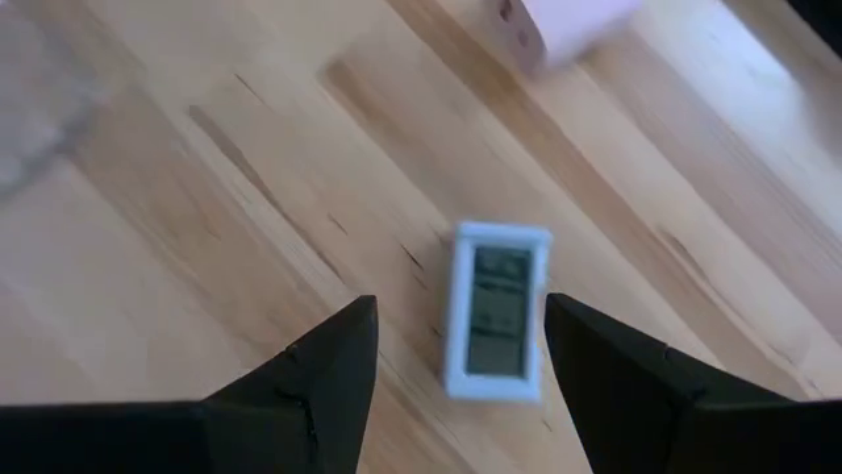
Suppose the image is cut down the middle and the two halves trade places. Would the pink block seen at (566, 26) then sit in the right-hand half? no
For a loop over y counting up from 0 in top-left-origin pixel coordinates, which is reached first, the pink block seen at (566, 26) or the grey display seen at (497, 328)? the pink block
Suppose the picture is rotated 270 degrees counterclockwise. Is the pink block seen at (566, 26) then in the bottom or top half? bottom
